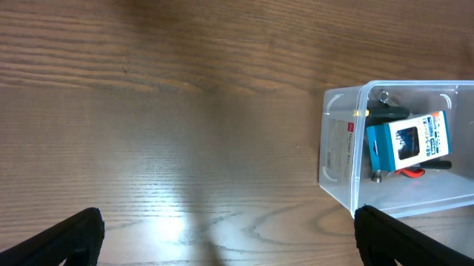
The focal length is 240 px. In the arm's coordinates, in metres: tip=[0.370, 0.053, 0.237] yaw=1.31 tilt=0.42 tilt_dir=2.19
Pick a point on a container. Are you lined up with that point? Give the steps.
Container: at (404, 196)
Going straight down, the gripper lands at: (188, 134)
Offset right in the picture ≈ 0.361 m
Offset up in the picture ≈ -0.115 m
Picture right, in the arm's axes = (cos(yaw), sin(yaw)) = (cos(1.31), sin(1.31)) = (0.258, 0.966)
Picture up, in the arm's axes = (-sin(yaw), cos(yaw)) = (-0.966, 0.258)
Move = offset right × picture right + offset up × picture up = 0.361 × (0.258, 0.966) + (-0.115) × (-0.966, 0.258) = (0.204, 0.319) m
Target = tip + move = (0.370, 0.053) + (0.204, 0.319) = (0.574, 0.372) m
Length of the move = √(0.204² + 0.319²) = 0.379 m
Lined up (within 0.02 m)? 0.379 ≥ 0.02, so no
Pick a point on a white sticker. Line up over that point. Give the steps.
White sticker: at (338, 155)
Going straight down, the gripper lands at: (188, 134)
Offset right in the picture ≈ 0.209 m
Offset up in the picture ≈ -0.031 m
Picture right, in the arm's axes = (cos(yaw), sin(yaw)) = (cos(1.31), sin(1.31)) = (0.258, 0.966)
Picture up, in the arm's axes = (-sin(yaw), cos(yaw)) = (-0.966, 0.258)
Move = offset right × picture right + offset up × picture up = 0.209 × (0.258, 0.966) + (-0.031) × (-0.966, 0.258) = (0.084, 0.194) m
Target = tip + move = (0.370, 0.053) + (0.084, 0.194) = (0.454, 0.247) m
Length of the move = √(0.084² + 0.194²) = 0.211 m
Lined up to begin with (within 0.02 m)? 0.211 ≥ 0.02, so no
